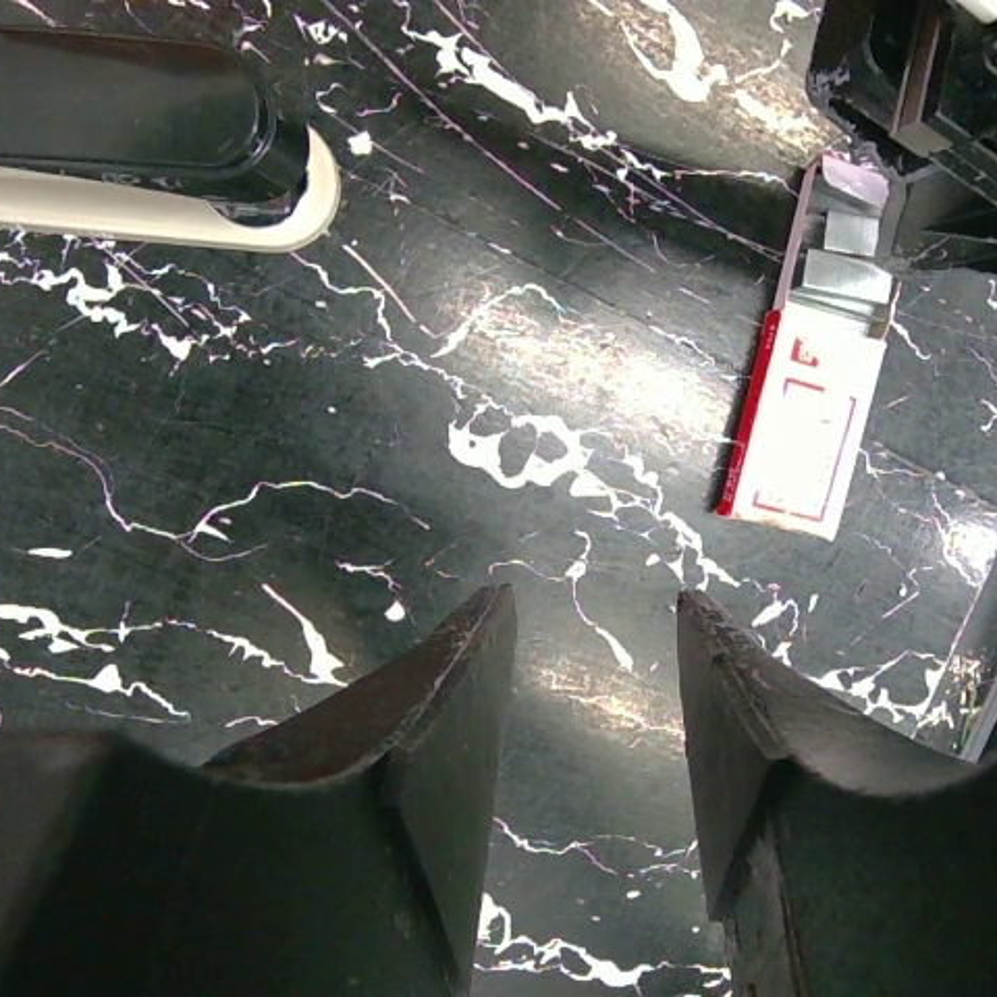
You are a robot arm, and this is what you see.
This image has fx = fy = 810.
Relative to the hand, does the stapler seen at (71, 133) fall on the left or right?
left
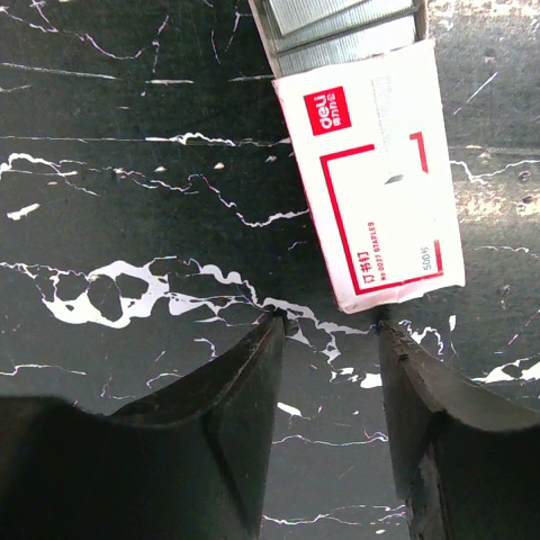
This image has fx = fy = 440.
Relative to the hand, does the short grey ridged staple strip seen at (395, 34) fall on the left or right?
right
